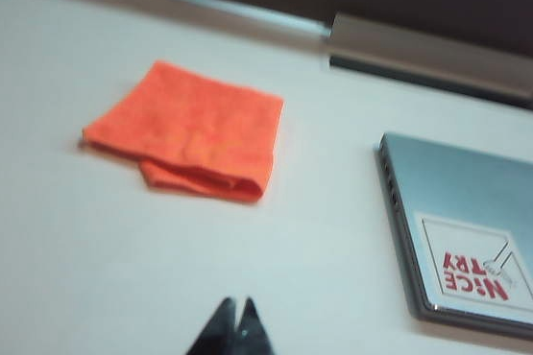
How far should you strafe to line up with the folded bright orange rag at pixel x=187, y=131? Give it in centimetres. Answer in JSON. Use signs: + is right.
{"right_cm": -8.4}
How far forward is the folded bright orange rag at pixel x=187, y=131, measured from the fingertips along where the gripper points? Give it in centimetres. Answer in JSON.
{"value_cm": 30.8}
